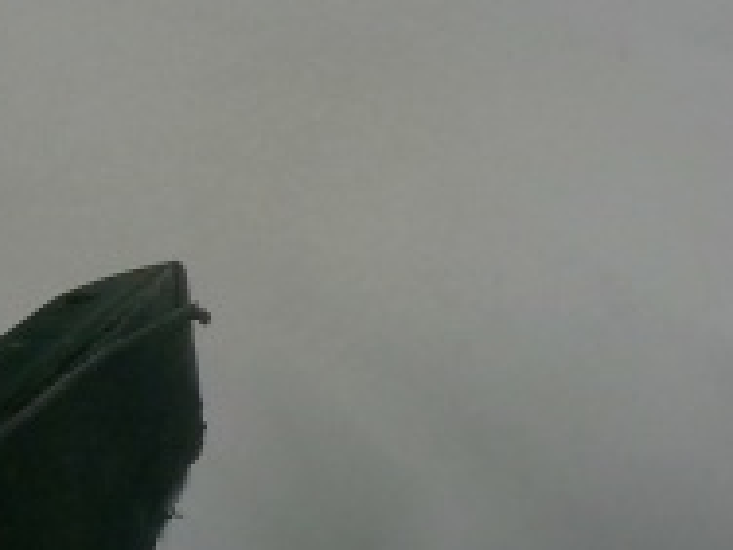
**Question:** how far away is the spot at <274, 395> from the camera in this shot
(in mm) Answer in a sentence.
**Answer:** In camera coordinates, the spot at <274, 395> has a depth of 172 mm.

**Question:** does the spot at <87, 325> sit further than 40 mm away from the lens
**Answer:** Yes

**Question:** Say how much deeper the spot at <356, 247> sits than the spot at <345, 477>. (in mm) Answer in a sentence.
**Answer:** With the spot at <345, 477> set to zero depth, the spot at <356, 247> sits at 36 mm.

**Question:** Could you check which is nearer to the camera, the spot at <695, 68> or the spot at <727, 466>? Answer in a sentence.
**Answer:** Looking at the spot at <695, 68> and the spot at <727, 466>, the camera sits closer to the spot at <727, 466>.

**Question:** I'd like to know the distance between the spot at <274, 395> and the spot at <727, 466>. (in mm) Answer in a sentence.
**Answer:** The direct distance between the spot at <274, 395> and the spot at <727, 466> works out to 88 mm.

